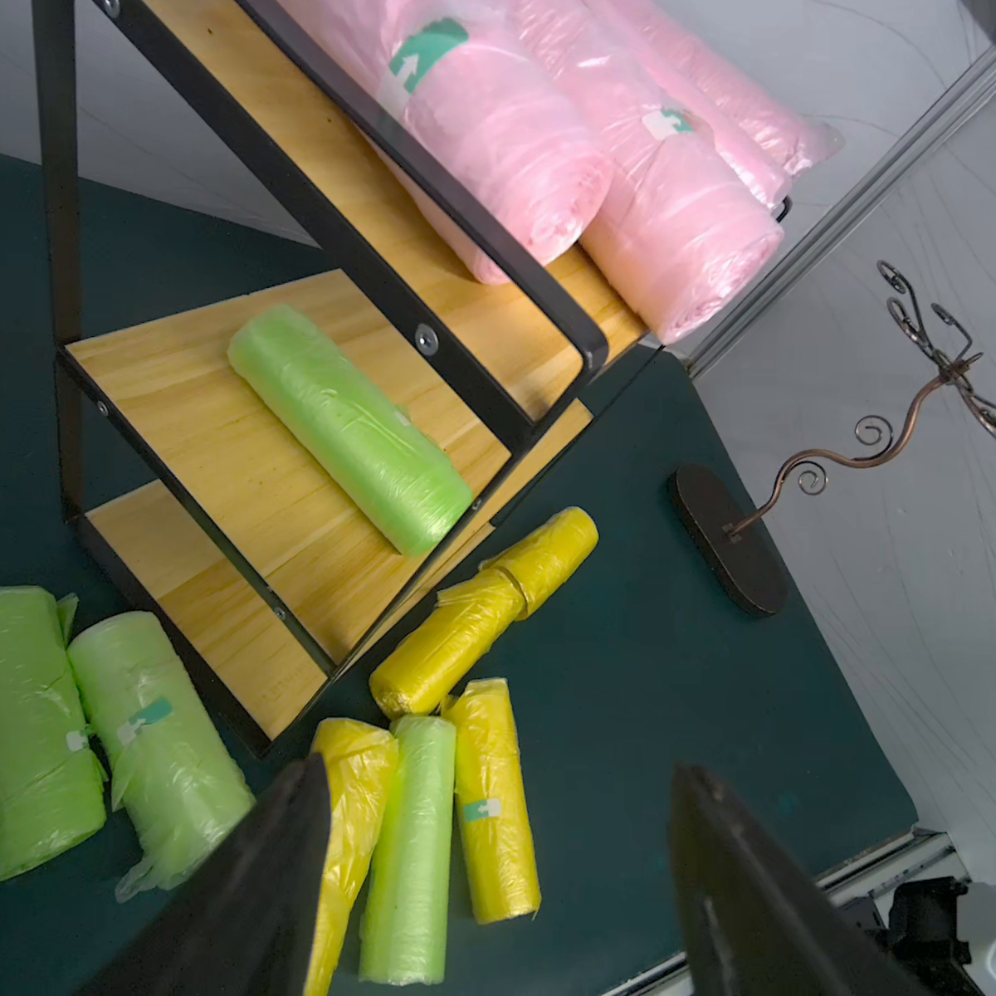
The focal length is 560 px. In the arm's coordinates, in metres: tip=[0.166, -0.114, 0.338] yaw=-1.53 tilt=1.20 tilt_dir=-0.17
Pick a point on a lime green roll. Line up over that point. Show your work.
Lime green roll: at (397, 475)
Going straight down, the gripper lands at: (233, 912)
Error right in the picture ≈ 0.006 m
Error up in the picture ≈ 0.158 m
Picture right, in the arm's axes = (cos(yaw), sin(yaw)) = (cos(-1.53), sin(-1.53)) = (0.041, -0.999)
Picture up, in the arm's axes = (-sin(yaw), cos(yaw)) = (0.999, 0.041)
Move = error right * picture right + error up * picture up = 0.006 * (0.041, -0.999) + 0.158 * (0.999, 0.041) = (0.158, 0.000) m
Goal = tip + move = (0.166, -0.114) + (0.158, 0.000) = (0.324, -0.114) m
Length of the move = sqrt(0.158^2 + 0.000^2) = 0.158 m
Lined up before moving (within 0.02 m)? 0.158 >= 0.02, so no
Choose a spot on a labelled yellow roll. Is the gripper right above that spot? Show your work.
Labelled yellow roll: at (436, 655)
Going straight down, the gripper lands at: (233, 912)
Error right in the picture ≈ 0.100 m
Error up in the picture ≈ 0.150 m
Picture right, in the arm's axes = (cos(yaw), sin(yaw)) = (cos(-1.53), sin(-1.53)) = (0.041, -0.999)
Picture up, in the arm's axes = (-sin(yaw), cos(yaw)) = (0.999, 0.041)
Move = error right * picture right + error up * picture up = 0.100 * (0.041, -0.999) + 0.150 * (0.999, 0.041) = (0.154, -0.094) m
Goal = tip + move = (0.166, -0.114) + (0.154, -0.094) = (0.320, -0.208) m
Length of the move = sqrt(0.154^2 + (-0.094)^2) = 0.180 m
Lined up (within 0.02 m)? 0.180 >= 0.02, so no
